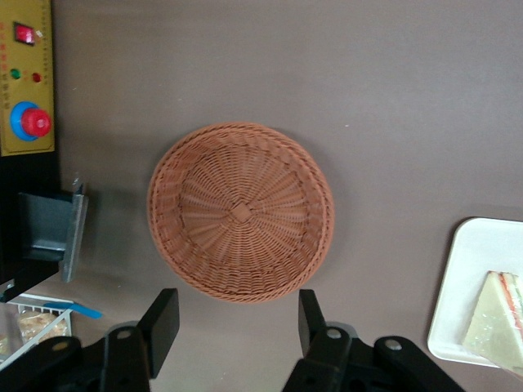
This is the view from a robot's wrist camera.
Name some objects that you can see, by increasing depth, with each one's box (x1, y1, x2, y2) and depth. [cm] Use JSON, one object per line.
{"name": "yellow black control box", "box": [0, 0, 55, 157], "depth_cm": 45.8}
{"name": "white plate", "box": [427, 218, 523, 367], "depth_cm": 50.4}
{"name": "wrapped sandwich", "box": [463, 271, 523, 378], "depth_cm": 51.4}
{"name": "round wicker basket", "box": [148, 122, 334, 302], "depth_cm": 52.4}
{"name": "blue plastic stick", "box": [43, 302, 103, 319], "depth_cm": 63.4}
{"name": "white plastic basket", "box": [0, 294, 74, 371], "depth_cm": 64.7}
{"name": "wrapped bread", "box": [18, 311, 68, 343], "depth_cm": 65.8}

